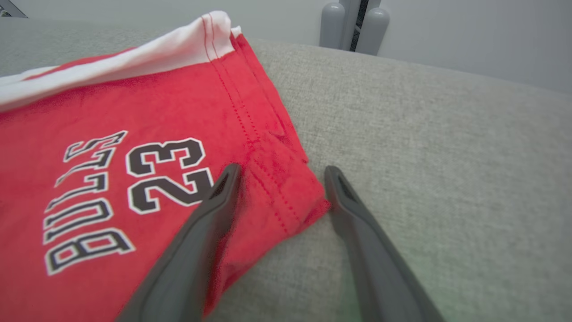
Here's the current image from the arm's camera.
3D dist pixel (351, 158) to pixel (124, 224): 4.0 in.
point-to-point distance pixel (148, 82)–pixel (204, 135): 2.2 in.
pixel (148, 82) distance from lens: 5.2 in.
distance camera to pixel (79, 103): 4.8 in.
